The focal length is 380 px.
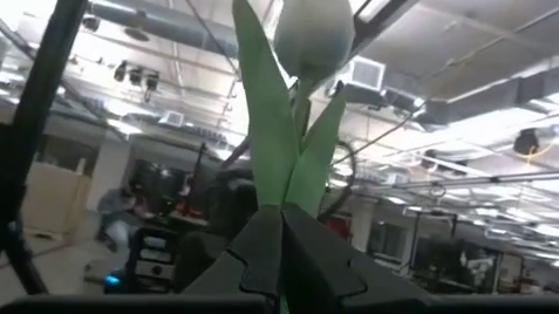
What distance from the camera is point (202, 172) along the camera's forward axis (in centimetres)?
450.2

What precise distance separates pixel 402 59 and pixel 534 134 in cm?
169.0

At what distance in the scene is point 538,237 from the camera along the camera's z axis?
16.166 feet

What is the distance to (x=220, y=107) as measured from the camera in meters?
4.87

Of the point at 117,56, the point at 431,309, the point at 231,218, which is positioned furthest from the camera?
the point at 117,56

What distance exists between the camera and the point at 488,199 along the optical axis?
196.19 inches

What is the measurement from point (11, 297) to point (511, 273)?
5.32 m

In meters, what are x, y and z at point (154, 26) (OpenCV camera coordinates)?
(-1.205, -1.252, 3.509)

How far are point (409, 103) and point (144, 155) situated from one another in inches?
125.76

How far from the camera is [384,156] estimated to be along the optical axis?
4.98 m

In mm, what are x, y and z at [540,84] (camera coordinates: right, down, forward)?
(2271, -633, 3521)

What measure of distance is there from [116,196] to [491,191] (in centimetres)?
463.1

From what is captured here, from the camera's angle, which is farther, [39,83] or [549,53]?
[549,53]

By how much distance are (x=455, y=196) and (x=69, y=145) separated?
4948 millimetres

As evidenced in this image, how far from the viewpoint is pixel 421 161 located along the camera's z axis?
496.9 centimetres

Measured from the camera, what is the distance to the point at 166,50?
4.28 m

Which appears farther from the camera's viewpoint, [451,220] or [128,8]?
[451,220]

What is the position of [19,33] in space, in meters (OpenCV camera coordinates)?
(-2.615, -1.244, 3.528)

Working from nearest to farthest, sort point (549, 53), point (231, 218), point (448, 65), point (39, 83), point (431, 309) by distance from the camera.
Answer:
point (431, 309)
point (231, 218)
point (39, 83)
point (549, 53)
point (448, 65)

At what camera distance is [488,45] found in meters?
3.41

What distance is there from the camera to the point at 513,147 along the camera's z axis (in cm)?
456.2

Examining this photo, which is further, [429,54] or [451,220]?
[451,220]

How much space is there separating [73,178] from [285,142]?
5175mm
